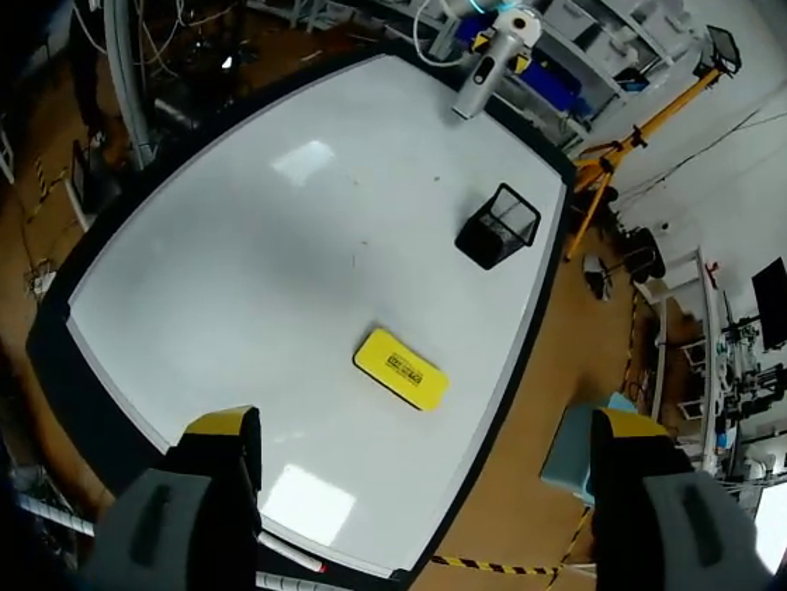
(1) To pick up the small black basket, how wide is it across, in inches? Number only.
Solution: 3.0
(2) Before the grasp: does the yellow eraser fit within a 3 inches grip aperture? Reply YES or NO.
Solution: YES
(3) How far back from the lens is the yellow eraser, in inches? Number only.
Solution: 12.7
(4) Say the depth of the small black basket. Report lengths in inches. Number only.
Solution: 17.9
